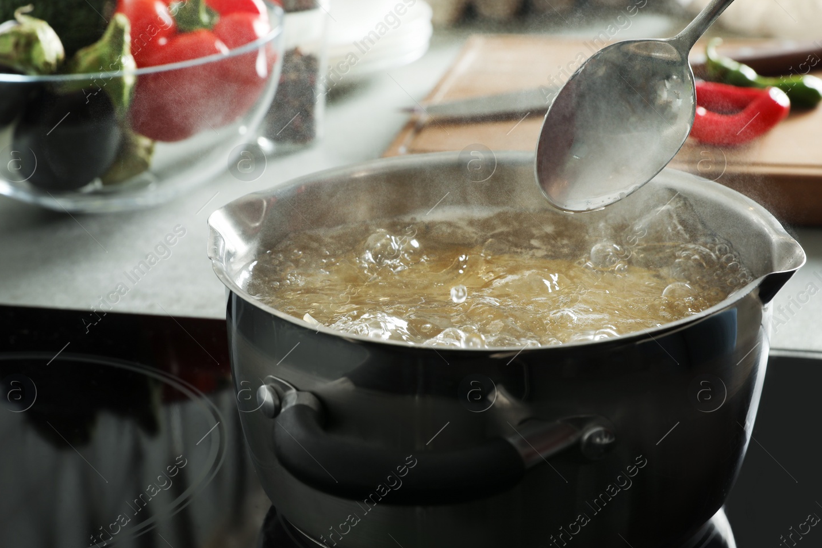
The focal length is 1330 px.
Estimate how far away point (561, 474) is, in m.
0.395
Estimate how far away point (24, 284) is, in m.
0.653
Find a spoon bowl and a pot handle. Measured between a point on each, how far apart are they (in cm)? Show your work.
Spoon bowl: at (616, 124), depth ≈ 50.1 cm
Pot handle: at (414, 467), depth ≈ 38.9 cm
Gap in the image plane ≈ 13.9 cm
Depth gap = 50.1 - 38.9 = 11.2 cm
Distance = sqrt(gap in the image plane^2 + depth gap^2) = sqrt(13.9^2 + 11.2^2) = 17.9 cm
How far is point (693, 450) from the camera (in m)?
0.408
